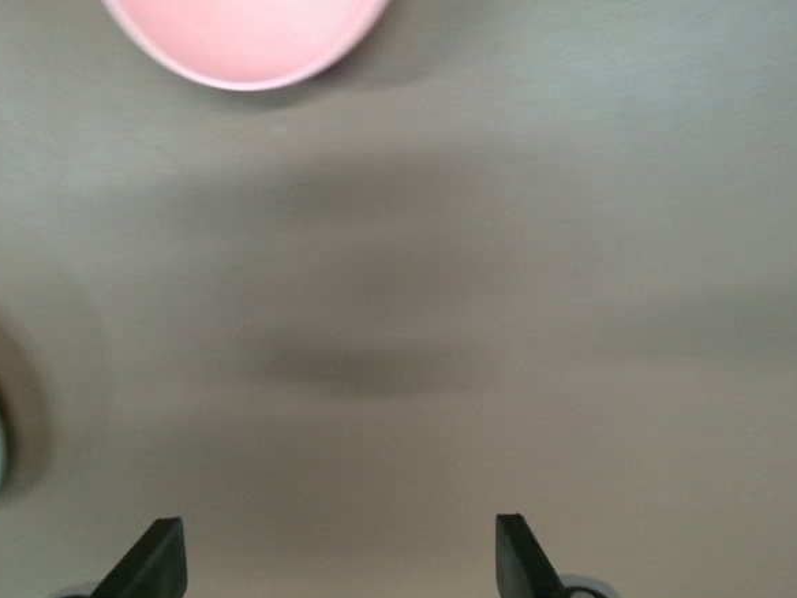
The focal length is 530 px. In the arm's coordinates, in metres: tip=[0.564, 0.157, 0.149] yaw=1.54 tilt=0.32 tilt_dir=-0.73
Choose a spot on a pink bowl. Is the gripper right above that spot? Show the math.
Pink bowl: at (224, 44)
Going straight down, the gripper lands at: (410, 341)
Gap right in the picture ≈ -0.084 m
Gap up in the picture ≈ 0.151 m
Picture right, in the arm's axes = (cos(yaw), sin(yaw)) = (cos(1.54), sin(1.54)) = (0.031, 1.000)
Picture up, in the arm's axes = (-sin(yaw), cos(yaw)) = (-1.000, 0.031)
Move = gap right × picture right + gap up × picture up = -0.084 × (0.031, 1.000) + 0.151 × (-1.000, 0.031) = (-0.154, -0.079) m
Goal = tip + move = (0.564, 0.157) + (-0.154, -0.079) = (0.410, 0.078) m
Length of the move = √((-0.154)² + (-0.079)²) = 0.173 m
Lined up (within 0.02 m)? 0.173 ≥ 0.02, so no
